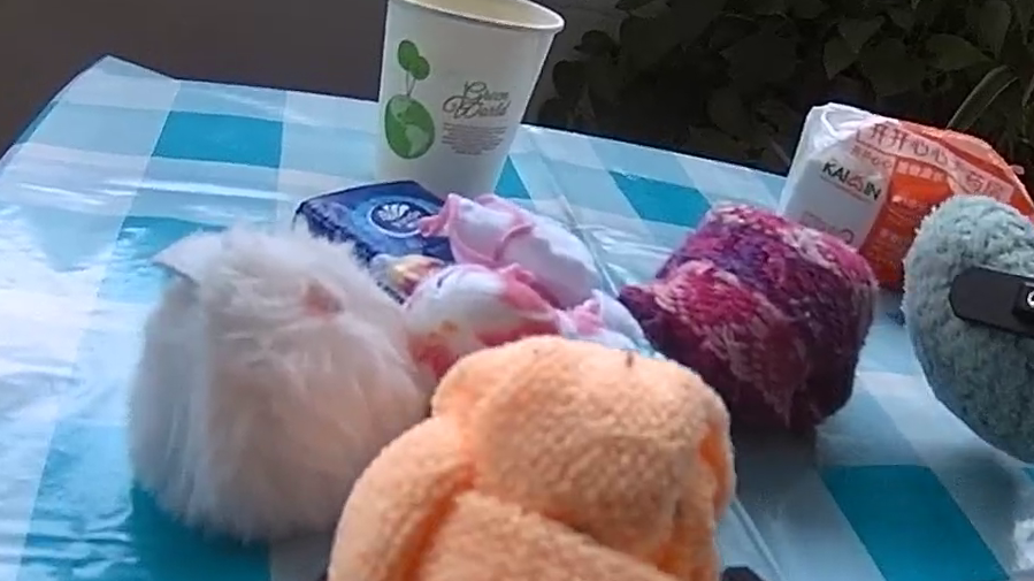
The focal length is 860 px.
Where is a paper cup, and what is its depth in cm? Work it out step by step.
Position in the image: (464, 94)
Opposite edges: (380, 77), (528, 104)
Size in pixels = √((528 − 380)² + (104 − 77)²) = 150 px
Actual size ≈ 5.8 cm
Distance from the camera = focal length × actual size ÷ size in pixels = 860 × 5.8 ÷ 150 = 33.3 cm
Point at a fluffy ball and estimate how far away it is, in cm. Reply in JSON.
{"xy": [274, 382], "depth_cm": 15.4}
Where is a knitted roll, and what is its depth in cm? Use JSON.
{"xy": [763, 313], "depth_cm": 23.7}
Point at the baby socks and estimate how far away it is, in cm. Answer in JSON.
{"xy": [504, 278], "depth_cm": 18.9}
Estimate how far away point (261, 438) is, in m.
0.154
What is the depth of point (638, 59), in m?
0.865
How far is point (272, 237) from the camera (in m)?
0.173
